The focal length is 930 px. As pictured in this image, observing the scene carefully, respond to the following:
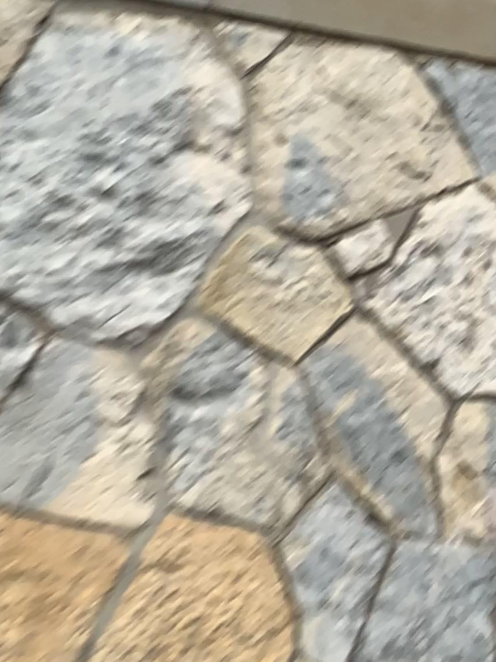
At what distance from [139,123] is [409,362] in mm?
703

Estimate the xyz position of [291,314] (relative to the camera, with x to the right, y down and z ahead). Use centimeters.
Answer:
(8, -3, 175)

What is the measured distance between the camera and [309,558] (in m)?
1.73

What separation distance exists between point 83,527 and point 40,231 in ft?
1.61

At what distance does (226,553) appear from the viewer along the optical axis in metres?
1.66

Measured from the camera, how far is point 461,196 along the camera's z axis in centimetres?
194

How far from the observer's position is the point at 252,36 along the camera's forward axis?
1765 mm

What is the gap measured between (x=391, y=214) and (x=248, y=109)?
1.19 ft

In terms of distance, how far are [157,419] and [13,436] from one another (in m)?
0.24

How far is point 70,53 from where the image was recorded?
1622mm

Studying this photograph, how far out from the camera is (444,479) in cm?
186

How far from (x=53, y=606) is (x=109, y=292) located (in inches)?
20.1

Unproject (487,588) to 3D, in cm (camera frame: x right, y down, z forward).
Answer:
(48, 51, 188)

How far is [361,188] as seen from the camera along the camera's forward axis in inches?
72.2

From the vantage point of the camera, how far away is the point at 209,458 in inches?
65.5

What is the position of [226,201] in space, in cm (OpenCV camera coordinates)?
(-4, -24, 171)

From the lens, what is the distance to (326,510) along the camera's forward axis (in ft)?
5.74
